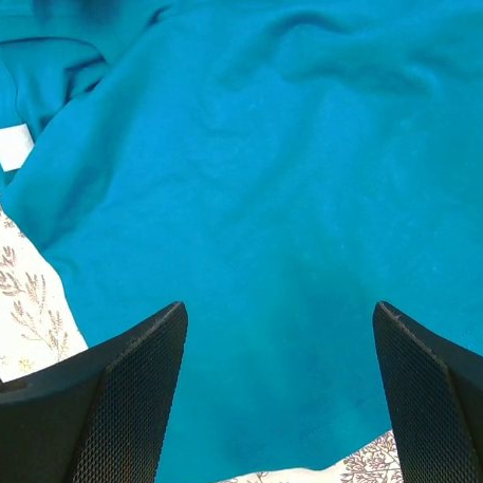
sideways offset the white neck label at pixel (11, 145) vs gripper
Give it in centimetres.
17.9 centimeters to the left

How far forward until the jaws are level with the white neck label at pixel (11, 145) in centimetres?
approximately 15.0 centimeters

